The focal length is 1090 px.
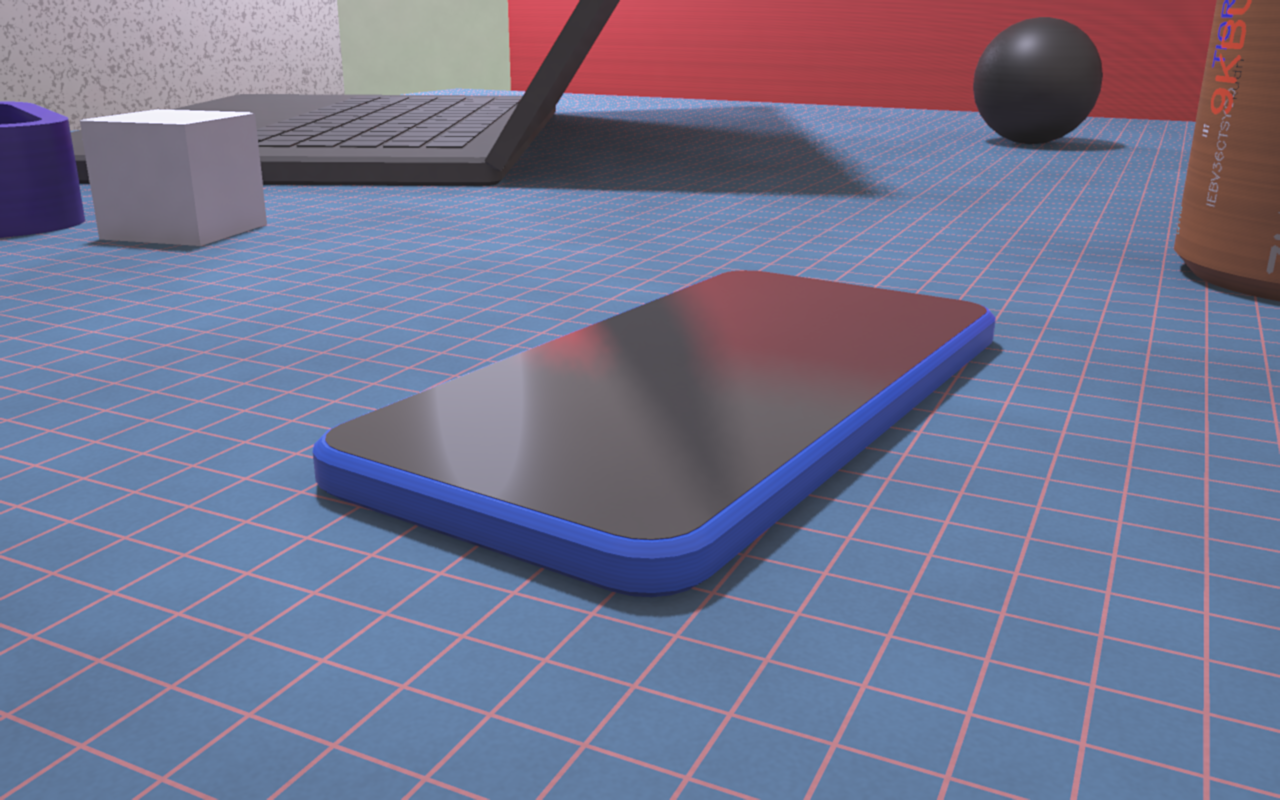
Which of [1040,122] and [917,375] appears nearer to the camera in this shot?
[917,375]

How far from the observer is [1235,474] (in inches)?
7.13

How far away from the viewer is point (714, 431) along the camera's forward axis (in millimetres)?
175

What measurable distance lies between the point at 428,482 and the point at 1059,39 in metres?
0.520

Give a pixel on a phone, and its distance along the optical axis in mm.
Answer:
(657, 426), 177 mm

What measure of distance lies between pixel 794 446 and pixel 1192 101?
0.796 metres

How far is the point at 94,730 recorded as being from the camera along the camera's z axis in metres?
0.116

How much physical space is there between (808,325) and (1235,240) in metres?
0.135

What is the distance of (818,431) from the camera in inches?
6.92

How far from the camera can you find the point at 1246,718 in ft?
0.390

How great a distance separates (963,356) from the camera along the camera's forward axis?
0.748 ft

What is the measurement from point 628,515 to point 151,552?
0.068 metres

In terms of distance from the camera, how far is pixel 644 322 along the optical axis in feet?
0.771

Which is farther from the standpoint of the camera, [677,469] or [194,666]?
[677,469]

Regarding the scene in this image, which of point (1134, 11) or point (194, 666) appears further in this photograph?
point (1134, 11)

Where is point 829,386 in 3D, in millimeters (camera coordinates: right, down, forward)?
(34, -2, 196)

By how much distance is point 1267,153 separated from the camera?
277mm

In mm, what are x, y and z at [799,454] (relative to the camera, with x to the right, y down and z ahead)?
(24, 8, 167)

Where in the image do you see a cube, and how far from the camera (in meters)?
(174, 175), 0.338 meters
